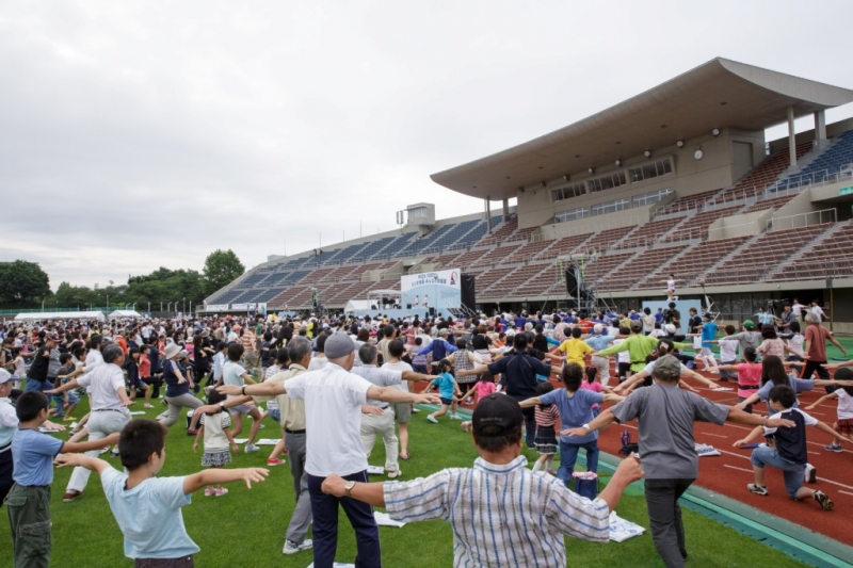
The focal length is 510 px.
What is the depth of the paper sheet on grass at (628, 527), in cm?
473.8
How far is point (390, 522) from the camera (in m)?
5.102
